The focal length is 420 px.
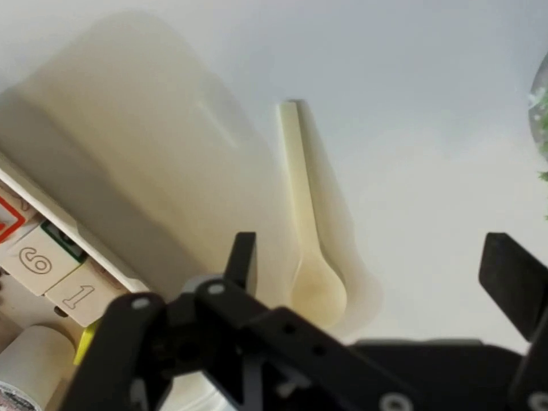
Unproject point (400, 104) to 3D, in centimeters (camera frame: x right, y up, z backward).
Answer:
(6.8, 5.4, -22.2)

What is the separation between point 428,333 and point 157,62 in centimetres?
25.0

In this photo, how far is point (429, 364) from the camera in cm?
8.8

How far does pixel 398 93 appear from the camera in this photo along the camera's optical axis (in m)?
0.220

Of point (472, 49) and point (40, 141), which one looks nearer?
point (472, 49)

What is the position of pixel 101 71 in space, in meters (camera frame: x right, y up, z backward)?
(-0.088, 0.069, -0.218)

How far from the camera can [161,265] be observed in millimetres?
270

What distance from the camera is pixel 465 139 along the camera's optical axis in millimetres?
230

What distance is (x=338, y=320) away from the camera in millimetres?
291

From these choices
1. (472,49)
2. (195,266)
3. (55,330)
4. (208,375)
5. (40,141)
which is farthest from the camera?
(55,330)

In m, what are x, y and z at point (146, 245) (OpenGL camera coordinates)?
(-0.079, -0.025, -0.263)

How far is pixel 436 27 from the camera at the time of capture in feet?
0.672

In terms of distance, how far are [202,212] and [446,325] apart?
0.617 feet

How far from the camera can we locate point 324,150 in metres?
0.235

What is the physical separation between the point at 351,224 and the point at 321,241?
0.86 inches

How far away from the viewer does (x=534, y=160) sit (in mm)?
235

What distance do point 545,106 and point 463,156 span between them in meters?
0.077

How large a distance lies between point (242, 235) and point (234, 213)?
0.104 metres

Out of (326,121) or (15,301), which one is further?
(15,301)

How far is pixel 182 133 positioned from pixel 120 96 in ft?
0.121

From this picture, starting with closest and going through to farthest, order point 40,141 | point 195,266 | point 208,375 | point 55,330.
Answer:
1. point 208,375
2. point 40,141
3. point 195,266
4. point 55,330

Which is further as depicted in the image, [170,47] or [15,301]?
[15,301]

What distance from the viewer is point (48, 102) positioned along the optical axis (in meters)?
0.225
